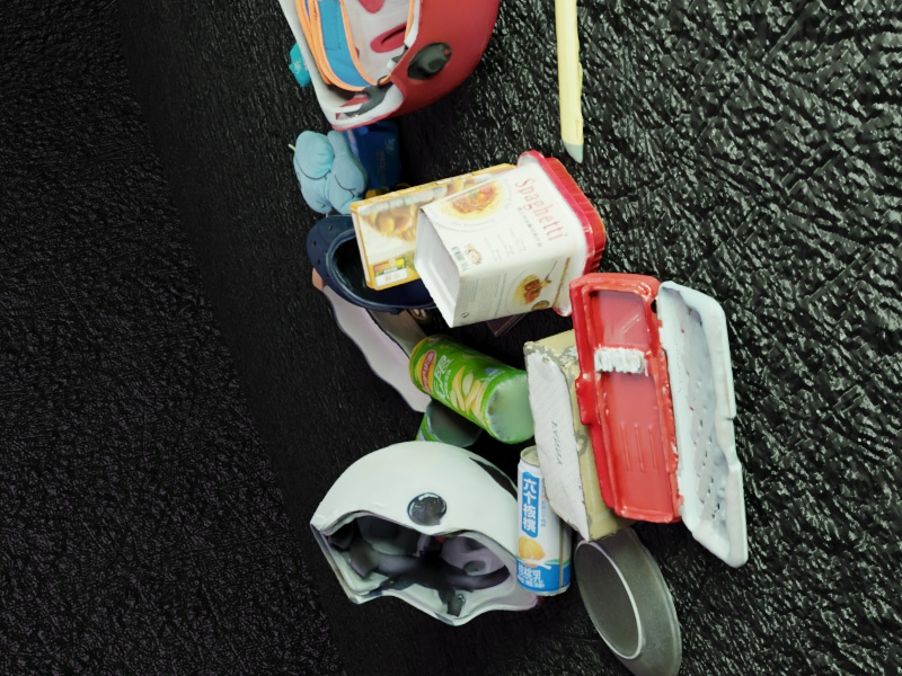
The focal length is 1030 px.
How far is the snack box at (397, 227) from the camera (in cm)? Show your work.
Edges: (350, 209), (514, 167)
Real size ≈ 14.8 cm
Apparent size = √((514 - 350)² + (209 - 167)²) = 169 px
Distance from the camera = focal length · real size / apparent size = 1030 · 14.8 / 169 = 90.2 cm
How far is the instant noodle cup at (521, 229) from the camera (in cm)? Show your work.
Edges: (415, 238), (606, 238)
Real size ≈ 15.4 cm
Apparent size = 606 - 415 = 191 px
Distance from the camera = focal length · real size / apparent size = 1030 · 15.4 / 191 = 83.0 cm
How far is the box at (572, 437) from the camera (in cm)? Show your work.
Edges: (538, 340), (599, 539)
Real size ≈ 17.7 cm
Apparent size = √((599 - 538)² + (539 - 340)²) = 208 px
Distance from the camera = focal length · real size / apparent size = 1030 · 17.7 / 208 = 87.6 cm
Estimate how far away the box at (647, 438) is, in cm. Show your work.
Edges: (688, 286), (714, 555)
Real size ≈ 19.7 cm
Apparent size = √((714 - 688)² + (555 - 286)²) = 270 px
Distance from the camera = focal length · real size / apparent size = 1030 · 19.7 / 270 = 75.2 cm
